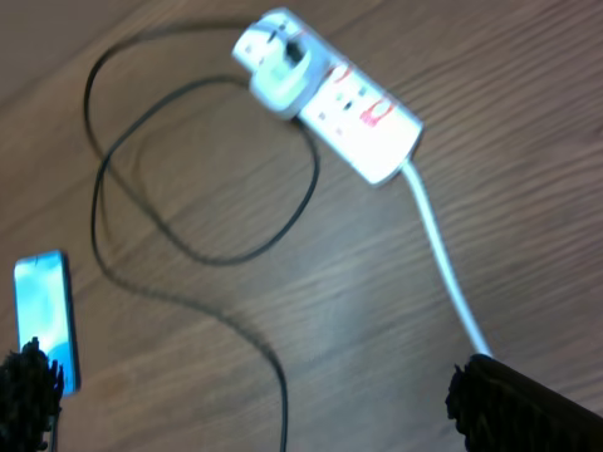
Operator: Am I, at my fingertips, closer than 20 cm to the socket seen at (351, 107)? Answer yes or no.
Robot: no
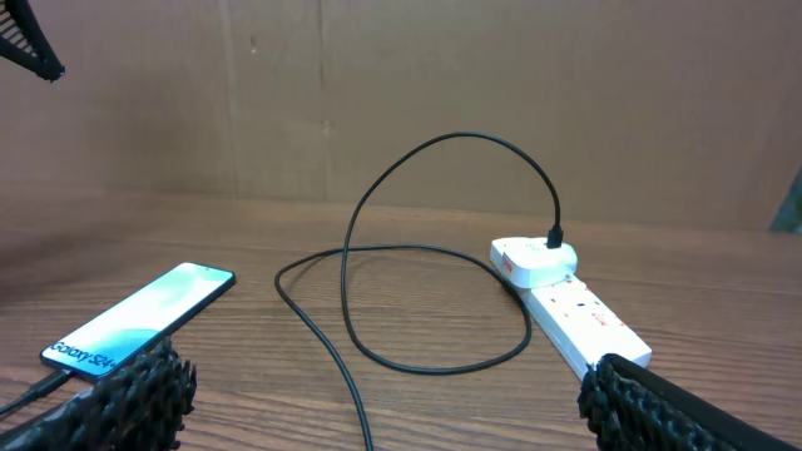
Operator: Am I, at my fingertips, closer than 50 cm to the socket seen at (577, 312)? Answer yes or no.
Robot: yes
